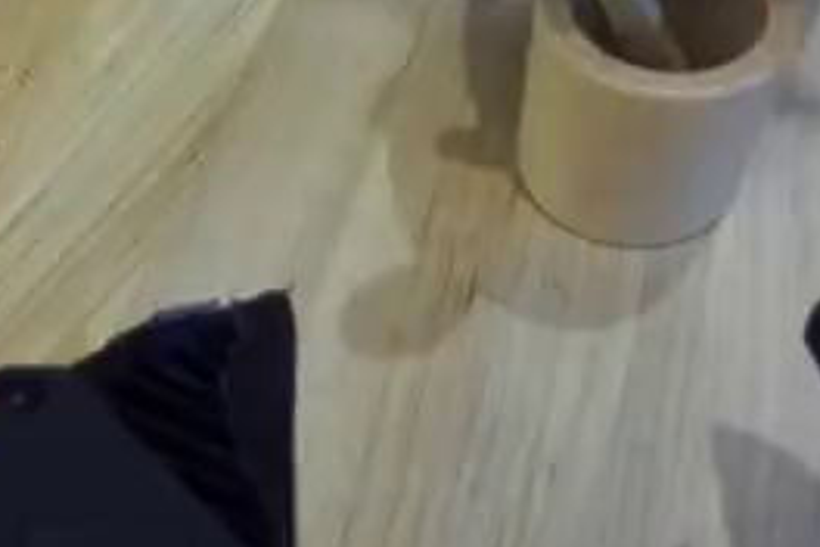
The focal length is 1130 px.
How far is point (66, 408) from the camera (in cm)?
14.6
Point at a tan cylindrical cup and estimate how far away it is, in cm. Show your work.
Position in the image: (635, 144)
Opposite edges: (526, 94), (774, 94)
Size in the image = 774 - 526 = 248 px
Physical size ≈ 5.5 cm
Distance from the camera = focal length × physical size / size in the image = 1130 × 5.5 / 248 = 25.1 cm
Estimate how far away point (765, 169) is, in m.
0.297
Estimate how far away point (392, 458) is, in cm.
25.9
